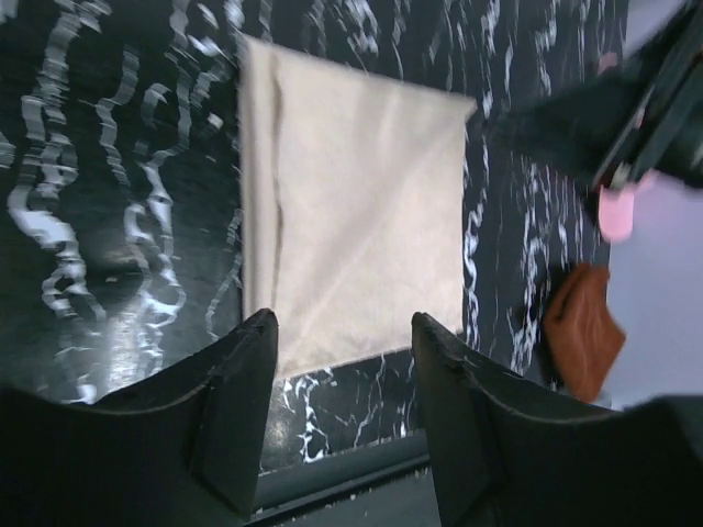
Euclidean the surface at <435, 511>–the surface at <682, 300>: 53.7 cm
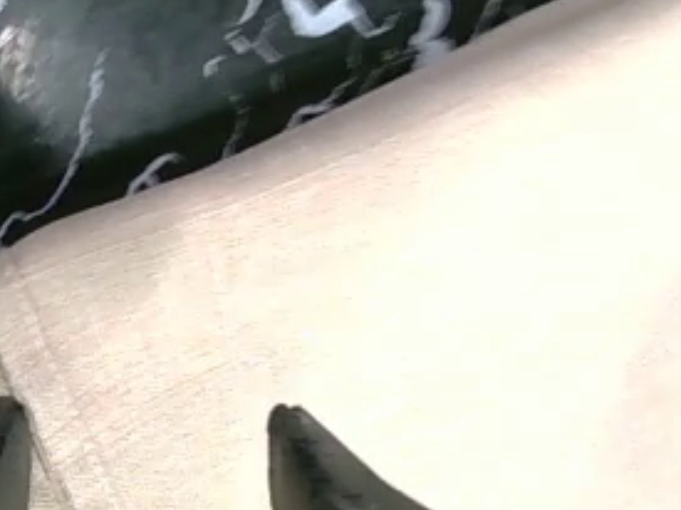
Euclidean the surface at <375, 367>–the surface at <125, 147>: 8.6 cm
